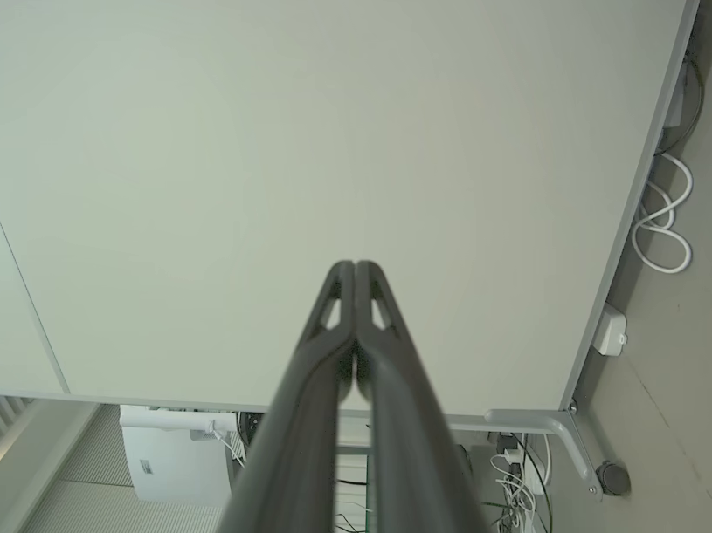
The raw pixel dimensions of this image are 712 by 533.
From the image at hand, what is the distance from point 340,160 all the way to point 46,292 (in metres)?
0.659

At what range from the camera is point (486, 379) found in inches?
37.16

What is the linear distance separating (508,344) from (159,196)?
732 mm

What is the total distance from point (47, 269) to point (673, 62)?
1.139 m

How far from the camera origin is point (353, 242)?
2.552 ft

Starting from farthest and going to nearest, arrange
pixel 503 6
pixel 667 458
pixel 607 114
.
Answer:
pixel 667 458
pixel 607 114
pixel 503 6

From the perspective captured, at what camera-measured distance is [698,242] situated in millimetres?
658

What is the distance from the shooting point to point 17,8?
1.931 feet

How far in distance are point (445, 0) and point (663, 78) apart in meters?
0.353

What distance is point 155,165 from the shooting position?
71.1 cm

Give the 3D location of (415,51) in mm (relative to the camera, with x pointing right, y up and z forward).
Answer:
(86, 314, 611)

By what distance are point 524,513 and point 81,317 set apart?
141.6 cm

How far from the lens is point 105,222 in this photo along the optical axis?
0.770m

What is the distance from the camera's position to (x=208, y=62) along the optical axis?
626 mm

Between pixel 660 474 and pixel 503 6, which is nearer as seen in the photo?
pixel 503 6

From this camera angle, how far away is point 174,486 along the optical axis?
1237mm

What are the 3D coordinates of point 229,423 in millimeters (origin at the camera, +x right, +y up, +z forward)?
(-323, -399, 1097)

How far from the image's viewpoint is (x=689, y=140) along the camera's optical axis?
0.669 metres

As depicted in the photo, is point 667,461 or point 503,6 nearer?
point 503,6

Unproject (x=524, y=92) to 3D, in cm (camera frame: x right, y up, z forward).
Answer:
(25.5, 26.5, 63.5)

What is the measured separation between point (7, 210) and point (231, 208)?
41.6 centimetres

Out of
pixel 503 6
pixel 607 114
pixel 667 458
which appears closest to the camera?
pixel 503 6
